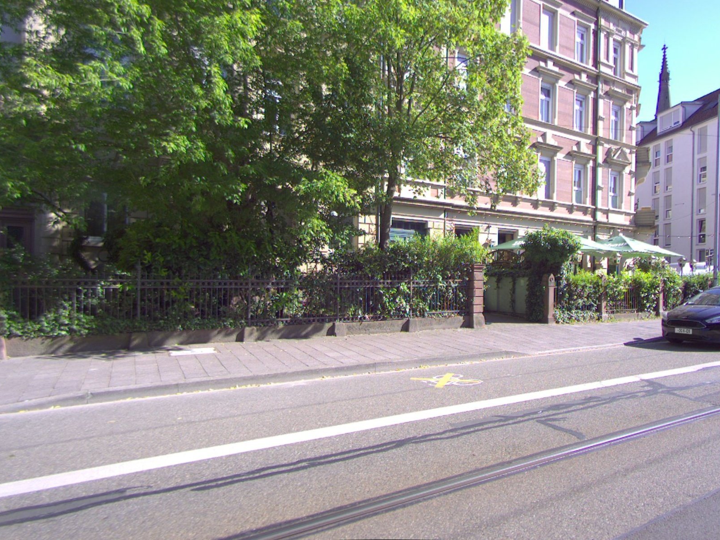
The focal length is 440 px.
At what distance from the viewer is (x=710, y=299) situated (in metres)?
10.5

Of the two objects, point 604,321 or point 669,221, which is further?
point 669,221

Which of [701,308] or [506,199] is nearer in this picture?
[701,308]

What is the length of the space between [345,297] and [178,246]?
11.9 feet

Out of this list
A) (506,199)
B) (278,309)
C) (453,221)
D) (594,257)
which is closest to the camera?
(278,309)

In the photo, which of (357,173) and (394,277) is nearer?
(357,173)

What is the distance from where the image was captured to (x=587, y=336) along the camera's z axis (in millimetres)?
11011

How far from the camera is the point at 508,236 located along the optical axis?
821 inches

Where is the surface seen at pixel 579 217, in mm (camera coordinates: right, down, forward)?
(11491, -2664, 22419)

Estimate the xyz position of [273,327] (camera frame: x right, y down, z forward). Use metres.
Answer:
(-1.78, 1.16, 9.43)

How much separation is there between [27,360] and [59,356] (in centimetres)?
41

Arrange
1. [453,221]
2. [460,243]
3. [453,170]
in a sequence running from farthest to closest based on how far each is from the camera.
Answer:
[453,221], [460,243], [453,170]

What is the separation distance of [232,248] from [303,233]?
4.86 ft

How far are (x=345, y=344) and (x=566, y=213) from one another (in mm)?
17930

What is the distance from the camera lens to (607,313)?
14.5 meters

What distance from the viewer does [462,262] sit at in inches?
468

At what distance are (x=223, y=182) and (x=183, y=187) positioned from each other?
0.79m

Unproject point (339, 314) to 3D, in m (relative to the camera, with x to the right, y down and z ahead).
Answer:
(-0.47, 0.98, 10.20)

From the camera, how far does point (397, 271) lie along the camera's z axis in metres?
11.4

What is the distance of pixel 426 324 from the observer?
11212 millimetres

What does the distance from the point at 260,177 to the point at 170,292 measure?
9.64 feet

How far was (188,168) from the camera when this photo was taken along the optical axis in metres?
8.78

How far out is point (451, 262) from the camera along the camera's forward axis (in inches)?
466
